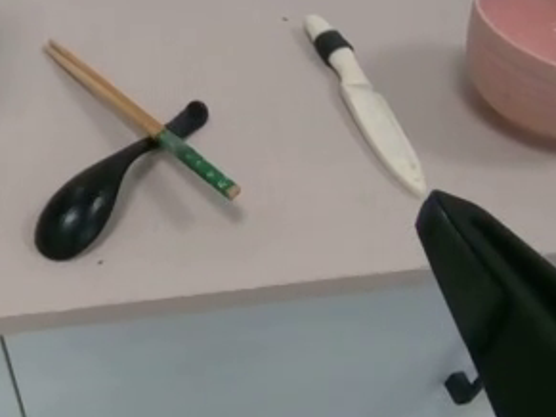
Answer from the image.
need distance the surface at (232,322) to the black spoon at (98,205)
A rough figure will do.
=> Roughly 4 inches.
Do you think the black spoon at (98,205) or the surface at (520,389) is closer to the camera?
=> The surface at (520,389) is nearer.
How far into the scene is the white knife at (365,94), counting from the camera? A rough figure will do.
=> Close to 19 inches.
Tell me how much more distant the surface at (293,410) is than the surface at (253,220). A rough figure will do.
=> Around 5 inches, I think.
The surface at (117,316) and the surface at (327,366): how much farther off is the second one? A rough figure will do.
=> Estimated 5 inches.
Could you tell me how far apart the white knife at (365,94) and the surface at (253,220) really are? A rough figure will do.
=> About 6 inches apart.
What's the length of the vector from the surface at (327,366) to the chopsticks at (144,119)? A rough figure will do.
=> Best guess: 9 inches.
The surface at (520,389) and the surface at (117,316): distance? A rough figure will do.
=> Estimated: 10 inches.
